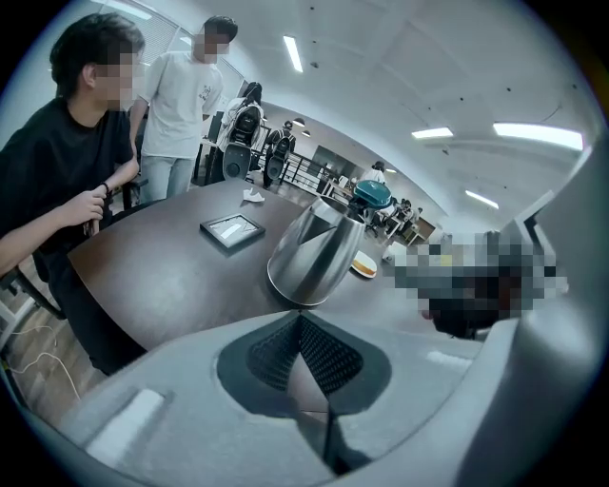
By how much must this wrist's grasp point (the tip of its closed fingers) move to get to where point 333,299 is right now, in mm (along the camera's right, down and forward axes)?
(68, 82, 224)

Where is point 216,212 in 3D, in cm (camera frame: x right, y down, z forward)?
(-25.8, -9.4, 39.1)

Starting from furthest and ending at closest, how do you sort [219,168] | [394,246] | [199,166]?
[199,166]
[219,168]
[394,246]

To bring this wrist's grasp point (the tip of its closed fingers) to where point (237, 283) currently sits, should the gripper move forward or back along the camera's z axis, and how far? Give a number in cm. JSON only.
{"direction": "forward", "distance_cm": 14.5}

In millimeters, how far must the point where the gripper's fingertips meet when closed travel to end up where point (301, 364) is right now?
158

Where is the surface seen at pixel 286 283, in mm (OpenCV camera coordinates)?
(-28, 74, 257)

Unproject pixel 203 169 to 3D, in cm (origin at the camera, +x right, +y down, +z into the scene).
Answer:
(-185.8, -139.1, 220.9)

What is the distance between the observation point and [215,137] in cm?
161.8

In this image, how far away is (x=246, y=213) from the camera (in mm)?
461

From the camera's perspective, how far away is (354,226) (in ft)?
0.718

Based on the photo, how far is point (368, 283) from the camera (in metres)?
0.453

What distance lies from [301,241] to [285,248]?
36 millimetres

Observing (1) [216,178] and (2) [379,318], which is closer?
(2) [379,318]

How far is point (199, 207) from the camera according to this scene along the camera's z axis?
0.370 m

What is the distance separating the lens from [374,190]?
27.0cm

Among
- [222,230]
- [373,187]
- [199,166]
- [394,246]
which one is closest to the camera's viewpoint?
[373,187]

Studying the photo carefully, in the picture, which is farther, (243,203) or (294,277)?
(243,203)

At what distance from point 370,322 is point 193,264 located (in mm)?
421

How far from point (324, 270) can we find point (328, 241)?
0.052 meters

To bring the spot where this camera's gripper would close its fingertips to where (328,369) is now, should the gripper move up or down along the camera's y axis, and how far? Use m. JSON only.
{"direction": "down", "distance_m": 0.023}

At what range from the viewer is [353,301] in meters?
0.354

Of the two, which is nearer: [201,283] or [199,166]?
[201,283]

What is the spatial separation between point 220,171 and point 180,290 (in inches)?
73.84

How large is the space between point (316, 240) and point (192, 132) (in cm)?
94.0

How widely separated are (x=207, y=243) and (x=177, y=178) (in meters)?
0.770

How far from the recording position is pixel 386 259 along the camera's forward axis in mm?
666

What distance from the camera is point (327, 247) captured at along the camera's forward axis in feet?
0.735
